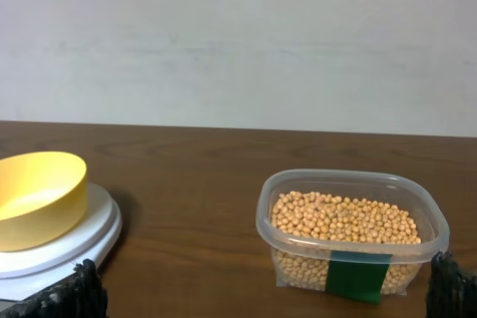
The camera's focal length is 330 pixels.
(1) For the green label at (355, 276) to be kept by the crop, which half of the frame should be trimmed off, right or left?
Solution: left
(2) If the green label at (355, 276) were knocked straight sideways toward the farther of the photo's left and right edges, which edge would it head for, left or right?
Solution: left
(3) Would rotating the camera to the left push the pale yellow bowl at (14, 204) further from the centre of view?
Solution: no
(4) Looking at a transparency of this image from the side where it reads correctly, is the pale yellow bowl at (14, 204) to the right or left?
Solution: left
